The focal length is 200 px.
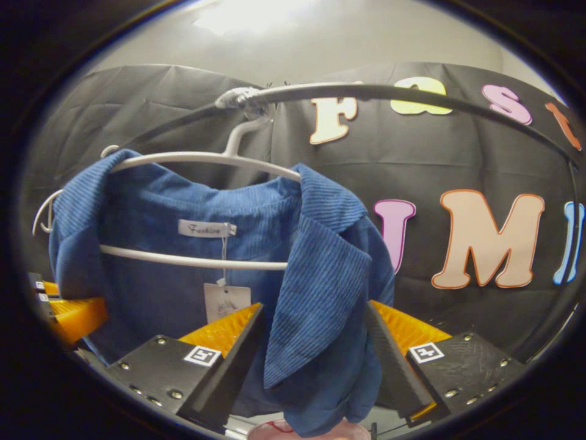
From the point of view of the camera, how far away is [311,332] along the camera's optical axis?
0.145m

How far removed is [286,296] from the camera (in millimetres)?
157

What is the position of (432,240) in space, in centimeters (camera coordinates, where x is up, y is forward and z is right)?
(-6.4, 44.5, 39.3)

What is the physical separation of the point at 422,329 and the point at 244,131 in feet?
0.742

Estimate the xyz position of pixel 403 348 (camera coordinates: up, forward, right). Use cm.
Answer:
(-7.3, 6.5, 5.3)

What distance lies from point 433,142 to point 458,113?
18.7cm

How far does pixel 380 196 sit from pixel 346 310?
0.506 metres

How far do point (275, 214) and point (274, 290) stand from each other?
0.286 ft

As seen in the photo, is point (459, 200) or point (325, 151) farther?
point (325, 151)

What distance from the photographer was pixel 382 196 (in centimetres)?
56.2

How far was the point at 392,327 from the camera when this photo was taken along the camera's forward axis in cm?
9.0

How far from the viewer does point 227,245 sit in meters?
0.181

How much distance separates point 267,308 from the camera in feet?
0.596

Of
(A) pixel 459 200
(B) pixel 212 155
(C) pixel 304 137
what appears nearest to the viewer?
(B) pixel 212 155

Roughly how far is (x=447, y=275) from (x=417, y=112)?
2.075 ft

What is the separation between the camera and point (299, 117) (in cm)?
87.9

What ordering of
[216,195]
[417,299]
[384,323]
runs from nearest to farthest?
1. [384,323]
2. [216,195]
3. [417,299]

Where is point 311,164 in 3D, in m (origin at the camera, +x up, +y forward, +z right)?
(0.266, 0.783, 0.072)

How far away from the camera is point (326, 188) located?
181mm

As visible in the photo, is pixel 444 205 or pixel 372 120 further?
pixel 372 120

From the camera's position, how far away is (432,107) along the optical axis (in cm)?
44.2

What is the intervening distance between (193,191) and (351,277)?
0.601 ft

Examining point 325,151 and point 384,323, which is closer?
point 384,323
